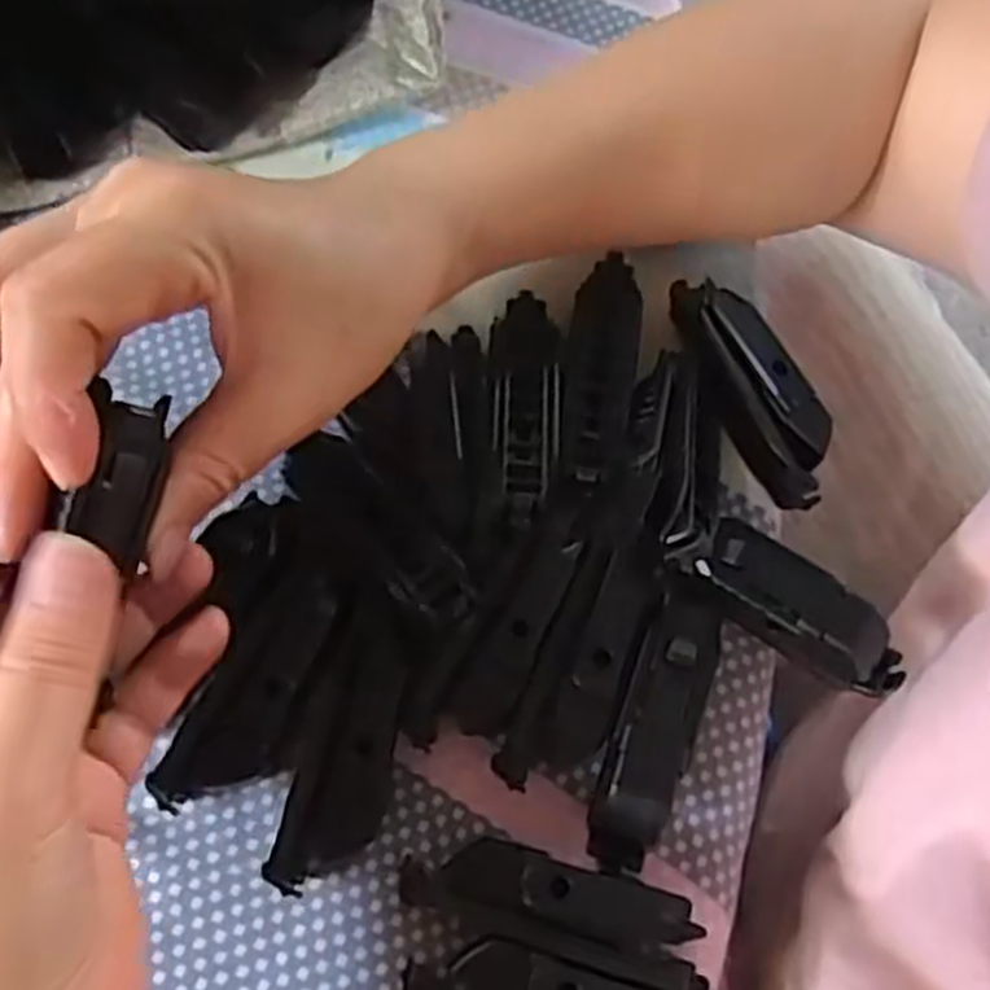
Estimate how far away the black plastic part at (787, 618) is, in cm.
30.0
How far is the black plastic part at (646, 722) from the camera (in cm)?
28.8
